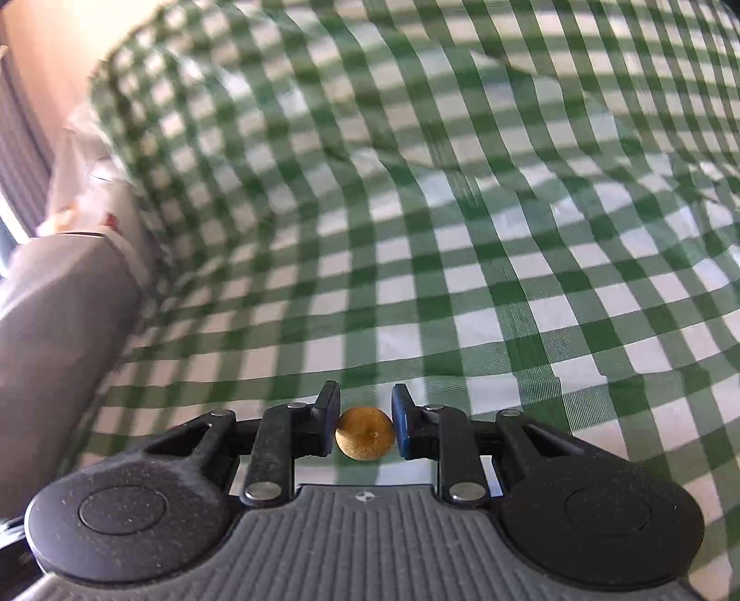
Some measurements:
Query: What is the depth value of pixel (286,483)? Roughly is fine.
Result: 61 millimeters
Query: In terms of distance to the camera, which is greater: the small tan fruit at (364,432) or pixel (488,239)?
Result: pixel (488,239)
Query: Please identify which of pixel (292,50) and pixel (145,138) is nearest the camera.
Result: pixel (292,50)
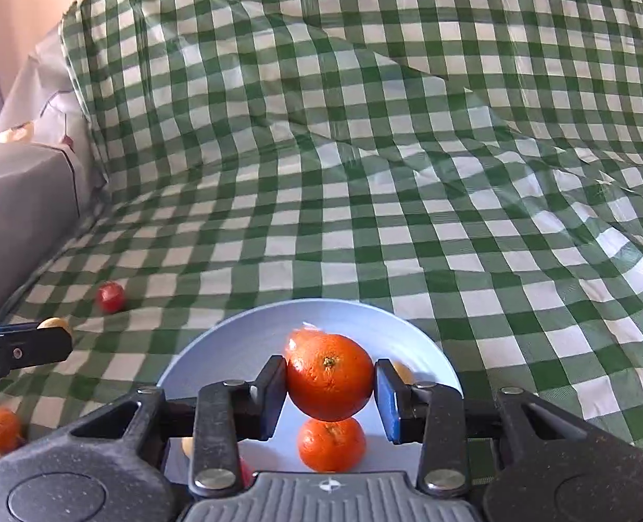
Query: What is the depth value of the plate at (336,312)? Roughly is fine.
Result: 297 millimeters
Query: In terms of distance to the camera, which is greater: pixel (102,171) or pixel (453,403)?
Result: pixel (102,171)
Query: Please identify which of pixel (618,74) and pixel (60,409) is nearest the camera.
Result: pixel (60,409)
